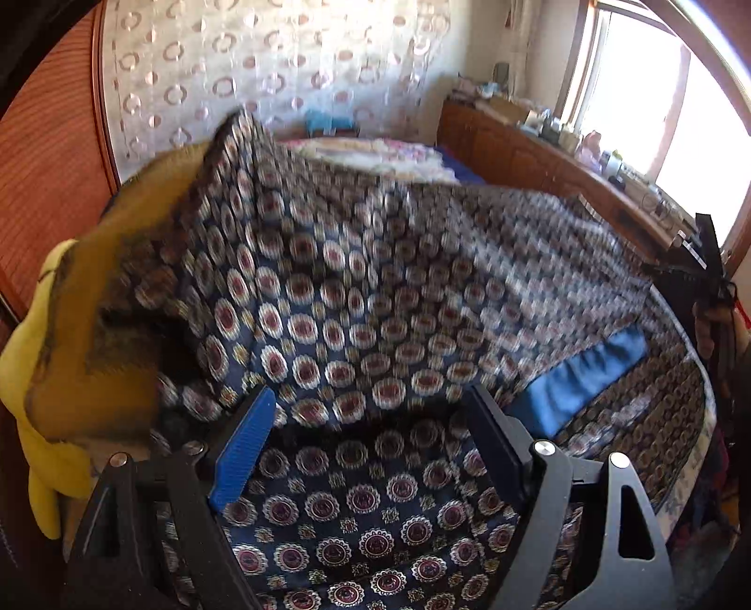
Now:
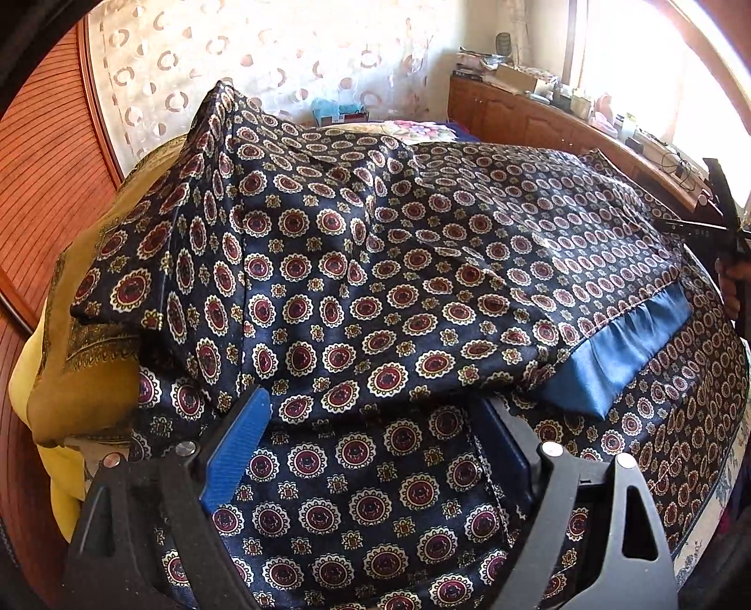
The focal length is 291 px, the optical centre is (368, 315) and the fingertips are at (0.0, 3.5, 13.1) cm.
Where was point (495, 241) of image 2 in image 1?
[473, 284]
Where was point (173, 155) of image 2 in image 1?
[187, 168]
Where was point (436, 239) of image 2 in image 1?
[423, 279]
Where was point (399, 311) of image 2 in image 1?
[391, 341]
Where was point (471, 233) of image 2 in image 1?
[453, 276]
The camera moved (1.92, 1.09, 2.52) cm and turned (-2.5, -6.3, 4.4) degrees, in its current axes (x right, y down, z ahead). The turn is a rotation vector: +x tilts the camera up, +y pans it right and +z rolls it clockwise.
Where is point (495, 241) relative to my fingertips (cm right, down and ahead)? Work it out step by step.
In image 1: (473, 284)
Lens distortion: too large to triangulate
Depth by eye ≈ 16.7 cm
Right of the camera ≈ 8.0 cm
Down from the camera ≈ -4.7 cm
Offset = (right, down, depth) - fingertips = (8.0, -4.7, 16.7) - (0.0, 3.5, 13.1) = (8.0, -8.2, 3.6) cm
Would closing now pinch that exact spot? no
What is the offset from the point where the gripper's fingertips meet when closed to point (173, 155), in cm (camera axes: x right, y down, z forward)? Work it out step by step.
In image 1: (187, 168)
Lens distortion: too large to triangulate
Depth by eye ≈ 16.5 cm
Right of the camera ≈ -15.5 cm
Down from the camera ≈ -12.8 cm
Offset = (right, down, depth) - fingertips = (-15.5, -12.8, 16.5) - (0.0, 3.5, 13.1) = (-15.5, -16.3, 3.4) cm
Would closing now pinch that exact spot? no
